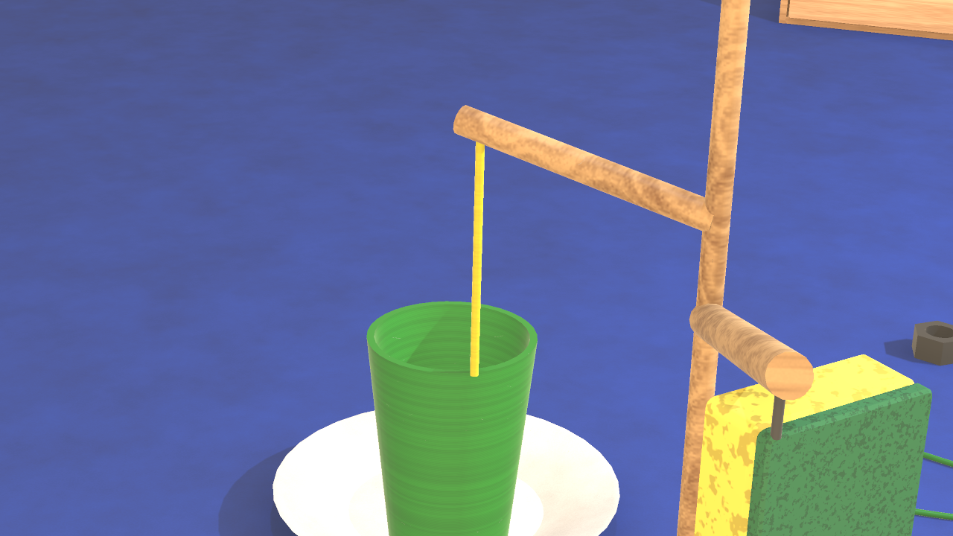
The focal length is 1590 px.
Is the nut located at (934, 342) in excess of 200 cm from the lens? Return a boolean.
False
Distance from camera: which is greater, pixel (517, 90) or pixel (643, 370)?
Pixel (517, 90).
Next: pixel (362, 522) or pixel (395, 170), which is closer to the camera?
Pixel (362, 522) is in front.
How much distance separates the camera from pixel (892, 418)? In cm, please.
I'd say 45.4 cm.
